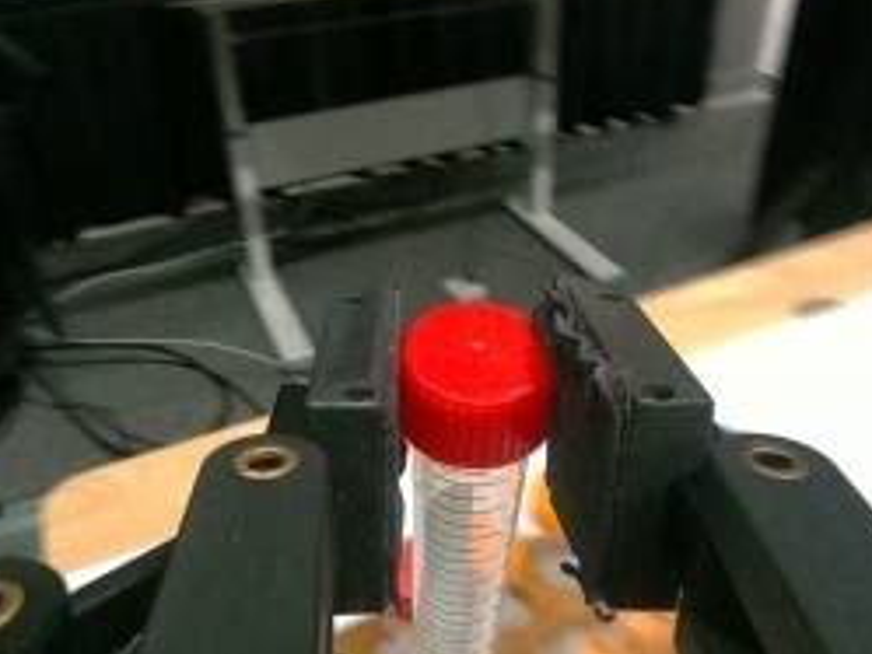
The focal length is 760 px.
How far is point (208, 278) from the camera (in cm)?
187.1
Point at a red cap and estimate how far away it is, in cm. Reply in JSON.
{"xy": [478, 393], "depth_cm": 8.1}
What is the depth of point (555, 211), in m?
2.044
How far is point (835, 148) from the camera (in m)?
1.479
